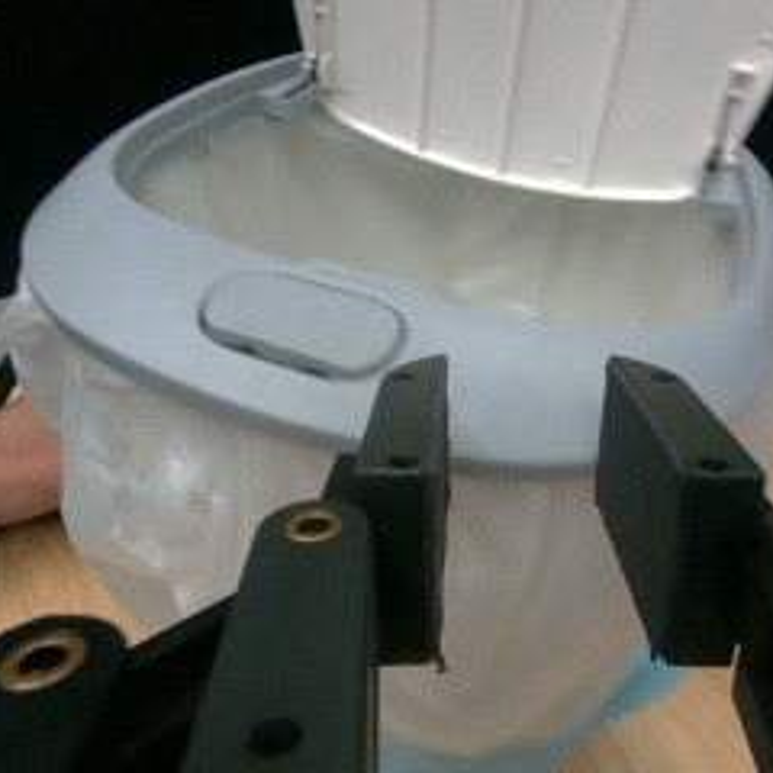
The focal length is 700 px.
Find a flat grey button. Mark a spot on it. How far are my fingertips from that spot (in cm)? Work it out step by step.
Where the fingertips would meet: at (511, 426), depth ≈ 11.2 cm
Flat grey button: at (297, 323), depth ≈ 13.6 cm
Forward = object depth - fingertip depth = 13.6 - 11.2 = 2.4 cm
Right of the fingertips ≈ -3.9 cm
Down from the fingertips ≈ -1.9 cm
Total distance = sqrt(forward^2 + right^2 + down^2) = sqrt(2.4^2 + (-3.9)^2 + (-1.9)^2) = 5.0 cm
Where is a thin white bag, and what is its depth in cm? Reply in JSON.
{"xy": [262, 484], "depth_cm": 14.2}
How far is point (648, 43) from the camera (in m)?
0.218
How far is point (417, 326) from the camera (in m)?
0.137
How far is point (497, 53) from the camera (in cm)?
23.6
